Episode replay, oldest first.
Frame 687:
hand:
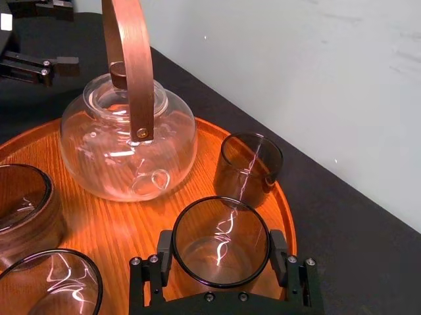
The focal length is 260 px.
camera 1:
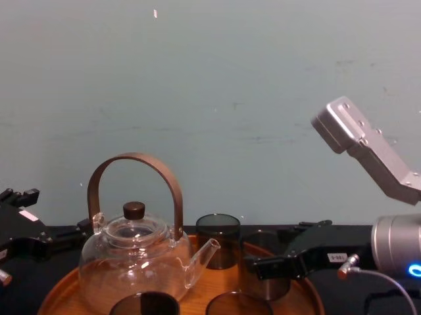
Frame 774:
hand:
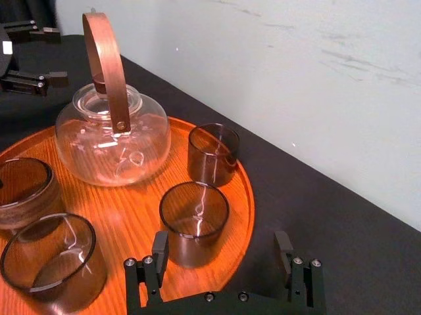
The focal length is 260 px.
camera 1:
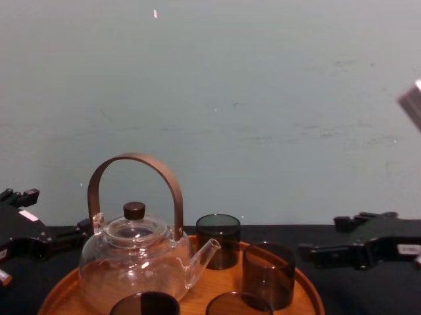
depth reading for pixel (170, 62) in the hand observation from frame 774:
55.3 centimetres
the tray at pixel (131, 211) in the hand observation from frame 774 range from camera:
30.4 centimetres
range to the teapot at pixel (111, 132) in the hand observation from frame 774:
28.5 centimetres
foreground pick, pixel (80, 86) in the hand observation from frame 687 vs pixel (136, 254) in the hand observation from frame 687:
pixel (136, 254) in the hand observation from frame 687
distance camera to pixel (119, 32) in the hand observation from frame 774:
64.3 centimetres
